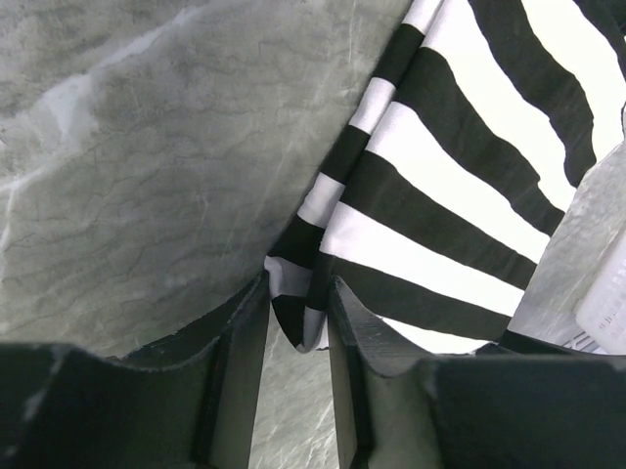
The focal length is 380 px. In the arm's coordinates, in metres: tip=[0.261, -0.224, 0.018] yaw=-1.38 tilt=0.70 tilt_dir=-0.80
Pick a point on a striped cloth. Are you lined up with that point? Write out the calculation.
Striped cloth: pixel (437, 200)
Where the gripper would land if lowered vertically: (296, 282)
Gap right in the image ≈ 0.067 m
Gap up in the image ≈ 0.021 m
Image right, in the arm's axes = (cos(yaw), sin(yaw)) = (cos(-1.38), sin(-1.38)) = (0.190, -0.982)
Image up, in the arm's axes = (-sin(yaw), cos(yaw)) = (0.982, 0.190)
Move = gap right × image right + gap up × image up = 0.067 × (0.190, -0.982) + 0.021 × (0.982, 0.190) = (0.033, -0.062) m
Target = tip + move = (0.261, -0.224) + (0.033, -0.062) = (0.294, -0.286) m
Length of the move = √(0.033² + (-0.062)²) = 0.070 m
Lined up (within 0.02 m)? 0.070 ≥ 0.02, so no
